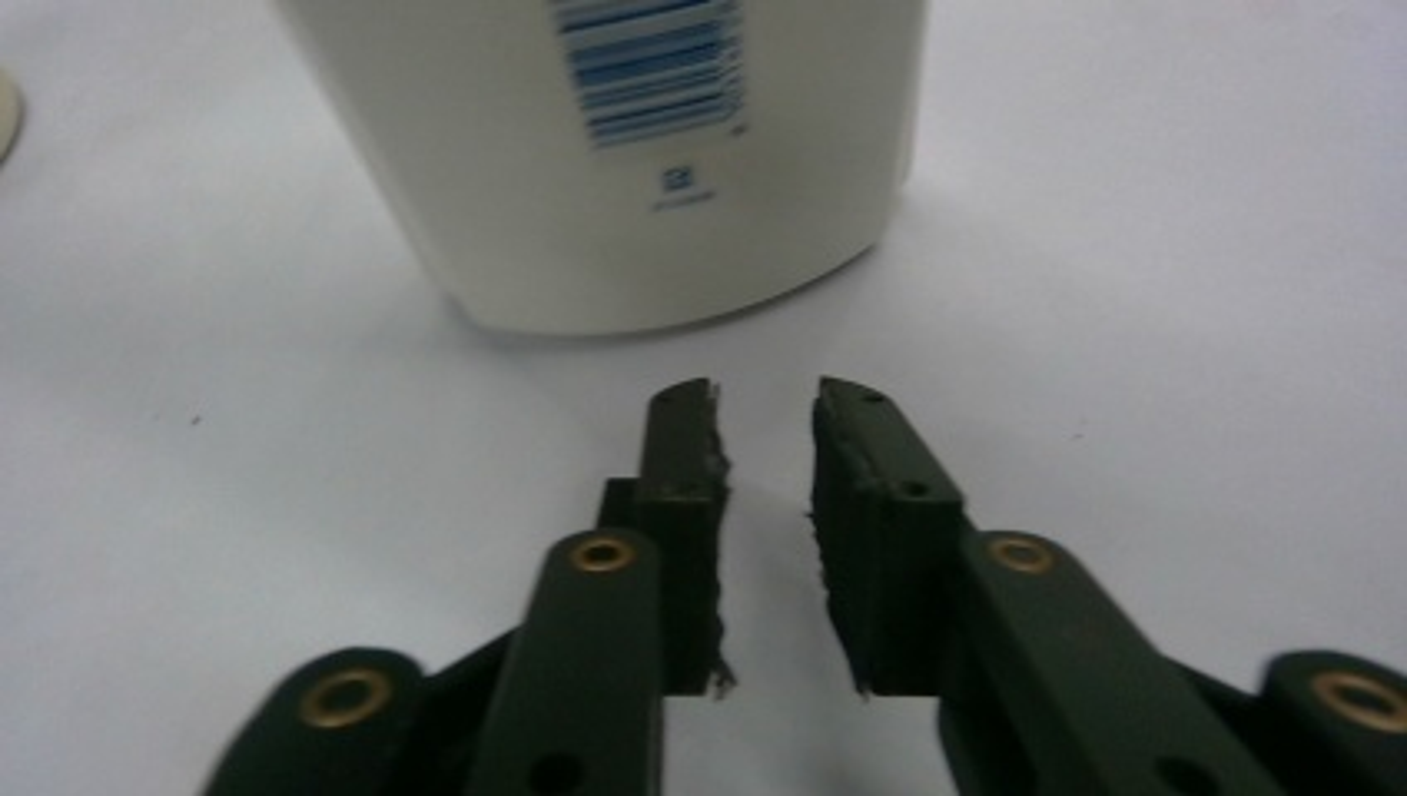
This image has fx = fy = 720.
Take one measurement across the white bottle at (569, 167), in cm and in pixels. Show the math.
Actual span ≈ 9.6 cm
Opposite edges: (373, 167), (904, 167)
Span in pixels = 904 − 373 = 531 px
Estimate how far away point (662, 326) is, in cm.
14.9
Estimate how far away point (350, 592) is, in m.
0.130
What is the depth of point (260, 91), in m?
0.195
